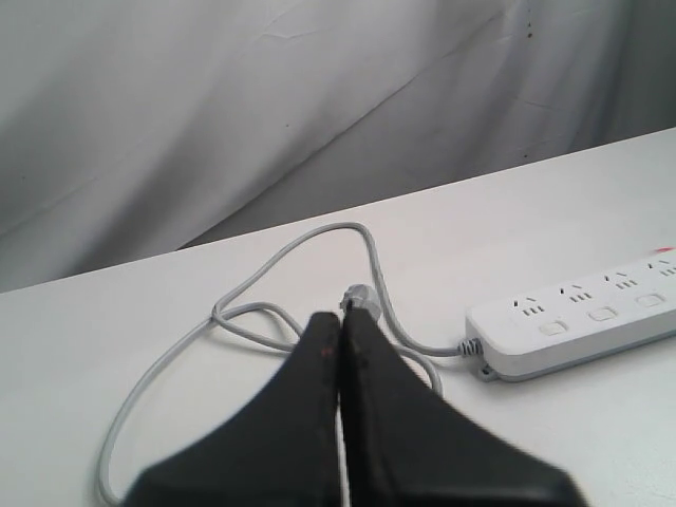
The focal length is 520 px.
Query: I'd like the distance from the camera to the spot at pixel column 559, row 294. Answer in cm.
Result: Its depth is about 42.6 centimeters.
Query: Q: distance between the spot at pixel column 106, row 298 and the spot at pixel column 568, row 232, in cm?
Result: Just about 52.2 centimeters.
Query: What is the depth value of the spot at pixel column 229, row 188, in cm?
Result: I'd say 90.4 centimeters.
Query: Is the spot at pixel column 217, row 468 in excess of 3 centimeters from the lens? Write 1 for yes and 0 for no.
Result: 1
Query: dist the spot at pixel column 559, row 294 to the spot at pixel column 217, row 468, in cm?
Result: I'd say 41.7 centimeters.
